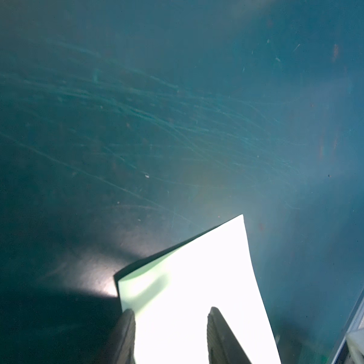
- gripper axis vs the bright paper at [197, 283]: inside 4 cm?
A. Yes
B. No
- A.
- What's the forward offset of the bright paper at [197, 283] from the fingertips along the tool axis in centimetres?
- 2.4 cm.
